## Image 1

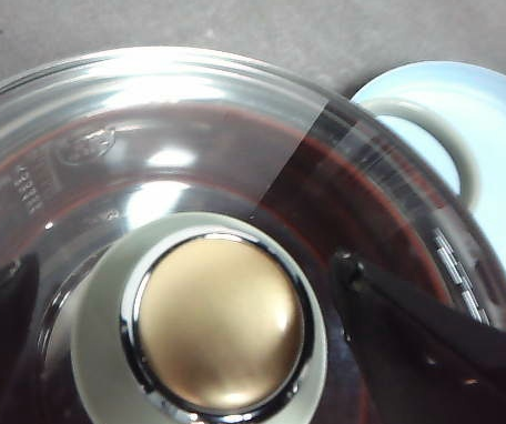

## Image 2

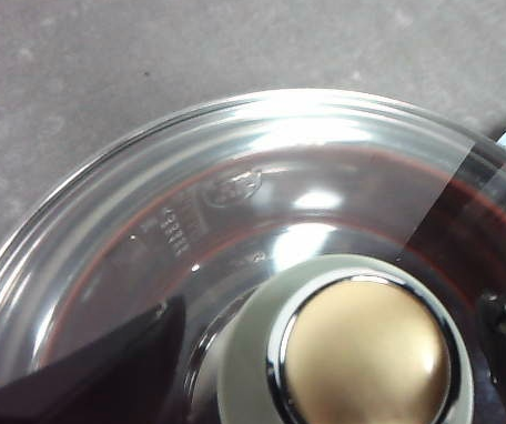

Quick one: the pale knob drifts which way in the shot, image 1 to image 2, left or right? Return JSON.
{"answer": "right"}

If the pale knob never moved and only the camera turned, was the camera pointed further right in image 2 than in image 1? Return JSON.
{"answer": "no"}

